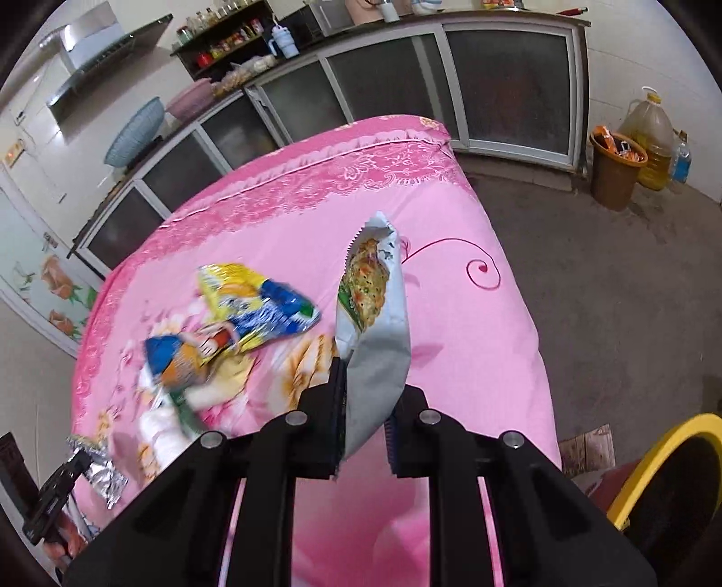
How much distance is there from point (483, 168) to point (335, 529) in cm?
129.0

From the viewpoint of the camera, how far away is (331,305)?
256 millimetres

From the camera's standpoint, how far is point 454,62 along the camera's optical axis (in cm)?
70.6

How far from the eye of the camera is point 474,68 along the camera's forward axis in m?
0.69

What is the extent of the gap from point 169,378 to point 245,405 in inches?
3.09

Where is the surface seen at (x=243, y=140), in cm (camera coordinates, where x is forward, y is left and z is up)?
(149.0, 76.4, 99.6)

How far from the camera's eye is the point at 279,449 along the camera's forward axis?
0.06m

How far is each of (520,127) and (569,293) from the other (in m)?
0.65

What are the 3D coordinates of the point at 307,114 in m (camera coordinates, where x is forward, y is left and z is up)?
(1.334, 0.309, 1.023)

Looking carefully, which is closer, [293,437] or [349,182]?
[293,437]

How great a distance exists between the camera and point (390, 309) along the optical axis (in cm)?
8.9

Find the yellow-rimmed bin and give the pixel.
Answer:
[668,479]

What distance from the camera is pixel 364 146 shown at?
1.366 ft

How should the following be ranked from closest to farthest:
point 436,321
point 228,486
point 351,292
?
point 228,486 → point 351,292 → point 436,321

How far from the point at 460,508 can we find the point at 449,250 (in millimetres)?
231

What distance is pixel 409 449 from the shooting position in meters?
0.07

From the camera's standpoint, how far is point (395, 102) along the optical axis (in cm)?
100.6

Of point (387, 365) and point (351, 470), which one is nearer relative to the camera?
point (387, 365)
